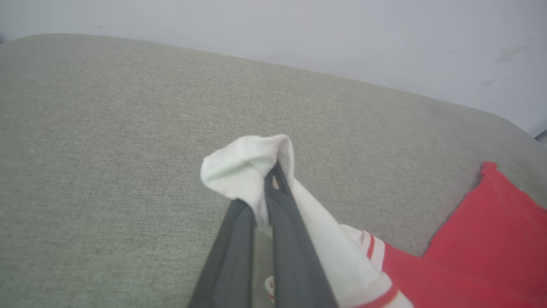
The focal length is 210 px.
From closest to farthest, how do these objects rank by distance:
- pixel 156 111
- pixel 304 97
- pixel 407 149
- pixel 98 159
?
pixel 98 159
pixel 156 111
pixel 407 149
pixel 304 97

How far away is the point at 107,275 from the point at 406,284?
19.9 cm

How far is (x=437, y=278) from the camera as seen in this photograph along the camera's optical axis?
153mm

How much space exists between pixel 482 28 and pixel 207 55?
69.8cm

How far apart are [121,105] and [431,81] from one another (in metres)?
0.777

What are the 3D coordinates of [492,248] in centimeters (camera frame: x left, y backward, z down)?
(-21.7, -19.1, 10.1)

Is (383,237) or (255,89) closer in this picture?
(383,237)

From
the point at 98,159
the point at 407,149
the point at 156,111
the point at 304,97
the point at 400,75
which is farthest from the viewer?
the point at 400,75

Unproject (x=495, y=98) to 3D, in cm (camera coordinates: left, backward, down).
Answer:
(-75.6, -66.6, -16.2)

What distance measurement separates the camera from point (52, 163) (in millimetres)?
157

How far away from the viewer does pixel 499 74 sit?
606 mm

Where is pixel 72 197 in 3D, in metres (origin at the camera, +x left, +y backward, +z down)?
(0.143, -0.143, 0.037)

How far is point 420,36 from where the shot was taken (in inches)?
20.73

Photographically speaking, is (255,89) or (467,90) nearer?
(255,89)

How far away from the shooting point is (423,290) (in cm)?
14.6

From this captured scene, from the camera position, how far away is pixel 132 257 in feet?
0.424

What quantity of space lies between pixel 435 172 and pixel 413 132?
7.4 centimetres

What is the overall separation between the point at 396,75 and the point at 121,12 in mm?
735

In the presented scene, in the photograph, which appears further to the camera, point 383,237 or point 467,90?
point 467,90

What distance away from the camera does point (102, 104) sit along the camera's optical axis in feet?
0.691

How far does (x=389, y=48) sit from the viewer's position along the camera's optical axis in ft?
1.798

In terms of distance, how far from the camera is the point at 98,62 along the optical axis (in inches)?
10.54

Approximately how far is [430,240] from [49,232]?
0.974 feet
